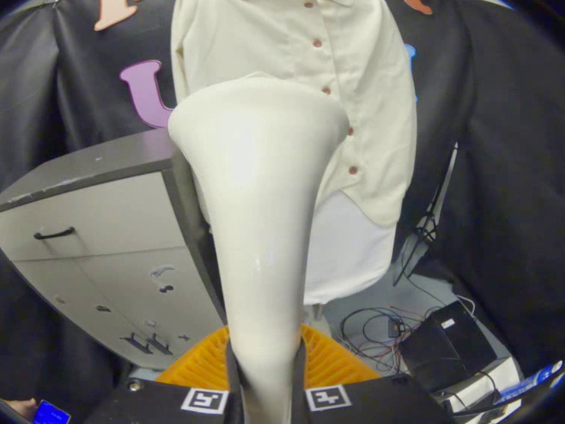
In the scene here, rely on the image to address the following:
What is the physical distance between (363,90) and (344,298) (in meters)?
1.209

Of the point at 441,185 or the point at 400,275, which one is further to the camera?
the point at 400,275

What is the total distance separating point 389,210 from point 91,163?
56.6 cm

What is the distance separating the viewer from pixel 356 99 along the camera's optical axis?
0.361 m

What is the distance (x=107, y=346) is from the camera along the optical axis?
0.612m

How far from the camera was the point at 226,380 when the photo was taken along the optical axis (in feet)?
0.248

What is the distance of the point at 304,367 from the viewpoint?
8.4 cm

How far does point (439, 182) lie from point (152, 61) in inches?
50.01

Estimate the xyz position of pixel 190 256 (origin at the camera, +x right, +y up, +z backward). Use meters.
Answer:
(-0.155, -0.084, -0.394)

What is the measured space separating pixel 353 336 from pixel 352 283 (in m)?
0.775

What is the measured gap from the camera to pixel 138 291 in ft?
1.425

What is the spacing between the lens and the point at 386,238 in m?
0.493

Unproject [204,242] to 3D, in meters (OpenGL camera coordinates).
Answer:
(-0.141, -0.063, -0.436)

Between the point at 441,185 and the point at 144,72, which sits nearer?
the point at 144,72

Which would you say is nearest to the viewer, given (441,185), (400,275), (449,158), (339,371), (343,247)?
(339,371)

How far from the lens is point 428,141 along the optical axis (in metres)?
0.831

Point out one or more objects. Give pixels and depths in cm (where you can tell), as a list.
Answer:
- thin stand [432,224]: 128.1 cm
- grey cabinet [97,247]: 34.9 cm
- shirt [303,73]: 32.6 cm
- black booth wall [531,171]
- garment steamer [261,247]: 10.0 cm
- black box [447,346]: 61.6 cm

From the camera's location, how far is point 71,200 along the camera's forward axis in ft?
0.945
